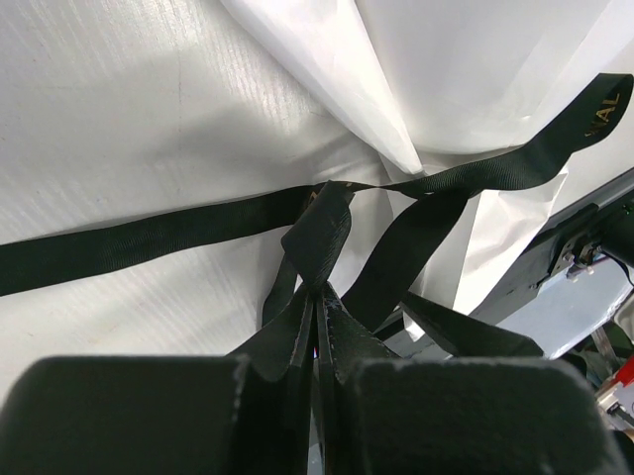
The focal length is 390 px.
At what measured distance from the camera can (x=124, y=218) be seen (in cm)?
16.7

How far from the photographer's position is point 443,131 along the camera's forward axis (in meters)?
0.155

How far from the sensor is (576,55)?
0.105 m

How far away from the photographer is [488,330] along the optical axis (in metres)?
0.193

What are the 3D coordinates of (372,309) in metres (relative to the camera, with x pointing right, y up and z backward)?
(0.029, -0.035, -0.208)

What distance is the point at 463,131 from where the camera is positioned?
0.500 feet

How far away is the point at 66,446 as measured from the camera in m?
0.029

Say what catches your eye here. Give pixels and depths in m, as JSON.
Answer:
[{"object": "black ribbon", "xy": [149, 242], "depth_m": 0.180}]

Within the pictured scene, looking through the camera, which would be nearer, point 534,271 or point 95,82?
point 95,82

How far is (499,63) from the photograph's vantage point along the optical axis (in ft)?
0.370

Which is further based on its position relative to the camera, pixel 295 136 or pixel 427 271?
pixel 427 271

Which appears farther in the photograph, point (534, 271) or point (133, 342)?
point (534, 271)

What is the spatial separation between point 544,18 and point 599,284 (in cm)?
74.6

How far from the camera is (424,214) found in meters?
0.205

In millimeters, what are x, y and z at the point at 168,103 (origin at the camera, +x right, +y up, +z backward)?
(-58, 54, -149)

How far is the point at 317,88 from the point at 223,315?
15.2 centimetres

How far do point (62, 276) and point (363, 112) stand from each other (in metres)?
0.145

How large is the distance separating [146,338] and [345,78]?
0.572 feet
